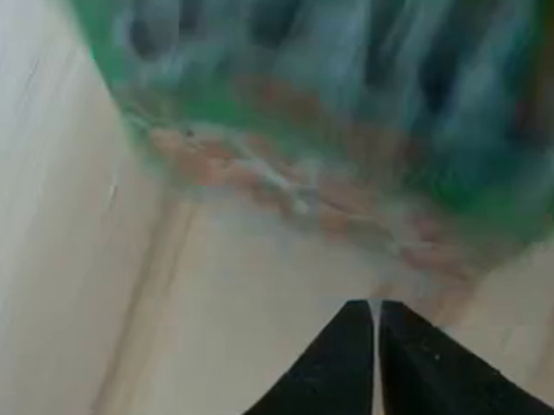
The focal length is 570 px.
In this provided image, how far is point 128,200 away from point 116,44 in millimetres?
39

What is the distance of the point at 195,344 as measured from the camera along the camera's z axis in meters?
0.146

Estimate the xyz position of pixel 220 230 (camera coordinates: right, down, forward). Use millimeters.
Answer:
(-14, 6, 144)

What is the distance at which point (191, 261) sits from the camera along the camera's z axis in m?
0.145

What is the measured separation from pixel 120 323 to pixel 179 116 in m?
0.055

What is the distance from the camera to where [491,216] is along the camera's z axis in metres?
0.132

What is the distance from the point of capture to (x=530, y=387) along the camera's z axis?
0.134 metres

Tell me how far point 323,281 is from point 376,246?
1.6cm

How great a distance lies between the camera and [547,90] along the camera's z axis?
12.7 cm

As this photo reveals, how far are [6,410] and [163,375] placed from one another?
0.044 m

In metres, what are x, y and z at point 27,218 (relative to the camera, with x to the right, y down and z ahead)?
(-0.064, 0.003, 0.151)

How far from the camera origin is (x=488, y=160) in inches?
5.08

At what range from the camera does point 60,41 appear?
149mm

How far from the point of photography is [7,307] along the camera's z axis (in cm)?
15.2

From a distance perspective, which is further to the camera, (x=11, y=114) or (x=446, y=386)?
(x=11, y=114)

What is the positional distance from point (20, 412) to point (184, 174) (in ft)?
0.251

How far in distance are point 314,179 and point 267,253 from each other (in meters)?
0.022

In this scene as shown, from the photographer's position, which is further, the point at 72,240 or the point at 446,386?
the point at 72,240

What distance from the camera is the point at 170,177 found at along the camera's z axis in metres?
0.146

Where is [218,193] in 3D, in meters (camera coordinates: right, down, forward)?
(-0.014, -0.003, 0.144)
